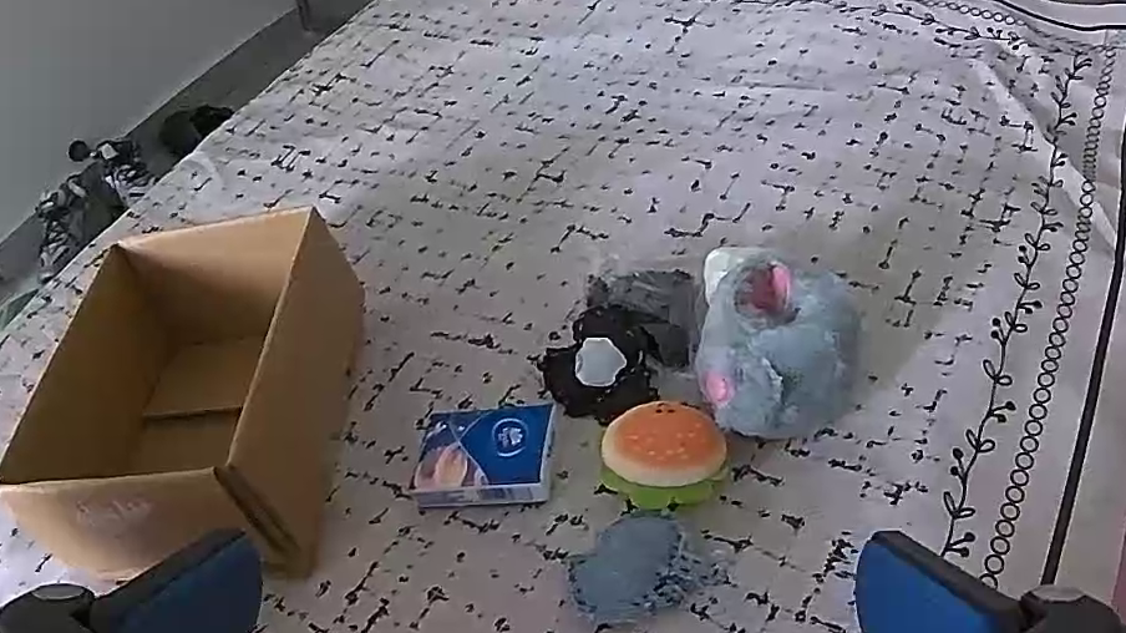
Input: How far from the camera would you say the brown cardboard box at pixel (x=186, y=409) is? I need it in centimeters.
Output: about 55.0 centimeters
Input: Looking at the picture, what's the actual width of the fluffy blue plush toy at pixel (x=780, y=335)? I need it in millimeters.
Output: about 78 millimeters
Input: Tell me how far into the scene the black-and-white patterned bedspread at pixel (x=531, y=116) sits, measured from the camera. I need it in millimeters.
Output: about 724 millimeters
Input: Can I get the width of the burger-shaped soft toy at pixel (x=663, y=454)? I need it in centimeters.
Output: about 5.8 centimeters
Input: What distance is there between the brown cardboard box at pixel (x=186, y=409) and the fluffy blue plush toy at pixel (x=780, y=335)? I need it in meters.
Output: about 0.361 meters
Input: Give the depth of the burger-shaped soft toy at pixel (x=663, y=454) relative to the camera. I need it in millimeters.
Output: about 424 millimeters
